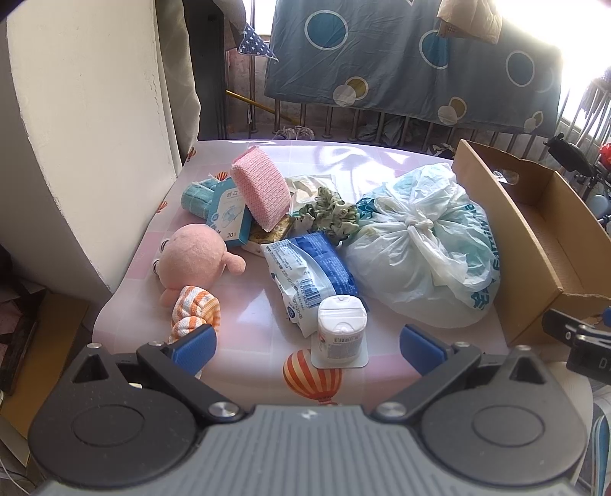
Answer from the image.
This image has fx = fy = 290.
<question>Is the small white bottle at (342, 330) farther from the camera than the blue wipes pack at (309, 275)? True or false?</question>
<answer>false</answer>
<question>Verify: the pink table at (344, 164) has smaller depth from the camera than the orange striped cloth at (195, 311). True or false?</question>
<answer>false</answer>
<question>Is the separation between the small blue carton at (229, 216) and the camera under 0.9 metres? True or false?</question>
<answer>true</answer>
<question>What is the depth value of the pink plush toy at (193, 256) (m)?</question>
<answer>0.304 metres</answer>
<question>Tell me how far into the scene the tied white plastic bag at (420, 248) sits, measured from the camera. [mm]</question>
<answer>304 millimetres</answer>
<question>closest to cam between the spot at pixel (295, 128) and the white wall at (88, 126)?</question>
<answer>the white wall at (88, 126)</answer>
